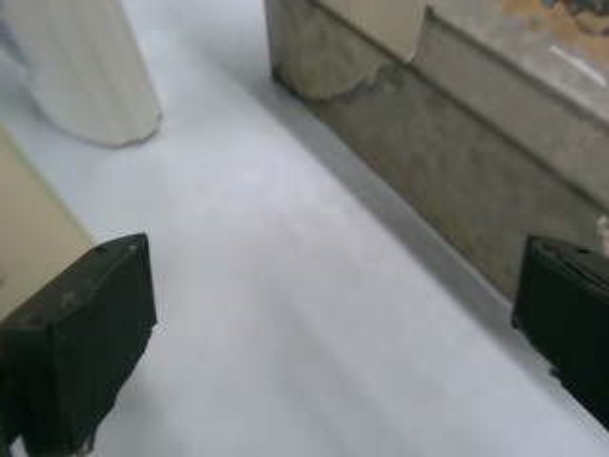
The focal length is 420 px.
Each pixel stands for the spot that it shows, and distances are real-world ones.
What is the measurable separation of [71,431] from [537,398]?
0.18 metres

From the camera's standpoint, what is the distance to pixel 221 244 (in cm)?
21.5

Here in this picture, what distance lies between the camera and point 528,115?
0.28 metres

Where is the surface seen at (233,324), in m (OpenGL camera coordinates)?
(-0.033, -0.045, -0.192)

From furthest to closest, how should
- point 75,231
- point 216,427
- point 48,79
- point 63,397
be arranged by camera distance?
1. point 48,79
2. point 216,427
3. point 75,231
4. point 63,397

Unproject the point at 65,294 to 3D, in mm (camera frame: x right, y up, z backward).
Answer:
(-39, -11, -67)

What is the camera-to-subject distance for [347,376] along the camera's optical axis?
0.590 ft

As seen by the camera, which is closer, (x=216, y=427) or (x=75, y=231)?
(x=75, y=231)

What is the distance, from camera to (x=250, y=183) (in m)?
0.24

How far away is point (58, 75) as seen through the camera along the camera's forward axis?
211 millimetres

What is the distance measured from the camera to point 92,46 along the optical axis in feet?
0.66

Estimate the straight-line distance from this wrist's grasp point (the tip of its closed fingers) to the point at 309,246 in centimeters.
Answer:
10.2

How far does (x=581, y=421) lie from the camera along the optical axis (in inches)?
6.70

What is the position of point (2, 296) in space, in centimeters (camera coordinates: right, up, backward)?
(-7.8, -1.7, -10.4)

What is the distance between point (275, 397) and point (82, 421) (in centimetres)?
11.8

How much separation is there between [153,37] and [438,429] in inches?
12.63

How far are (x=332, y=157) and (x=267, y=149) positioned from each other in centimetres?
4.0

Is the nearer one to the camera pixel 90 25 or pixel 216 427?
pixel 216 427

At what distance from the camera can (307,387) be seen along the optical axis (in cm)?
17.7

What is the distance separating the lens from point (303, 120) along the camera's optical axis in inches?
10.40

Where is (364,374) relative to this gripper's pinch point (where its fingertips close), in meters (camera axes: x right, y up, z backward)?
(0.019, -0.057, -0.068)

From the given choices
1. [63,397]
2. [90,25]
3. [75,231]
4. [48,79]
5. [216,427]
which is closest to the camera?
[63,397]

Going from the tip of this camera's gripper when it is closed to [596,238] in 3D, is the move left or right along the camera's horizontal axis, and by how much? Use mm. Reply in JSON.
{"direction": "right", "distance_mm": 91}

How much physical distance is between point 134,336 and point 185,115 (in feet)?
0.69

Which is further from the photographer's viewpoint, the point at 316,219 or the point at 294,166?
the point at 294,166

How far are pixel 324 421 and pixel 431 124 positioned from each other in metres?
0.13

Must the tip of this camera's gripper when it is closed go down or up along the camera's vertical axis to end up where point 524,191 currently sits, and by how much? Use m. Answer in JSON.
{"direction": "up", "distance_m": 0.020}
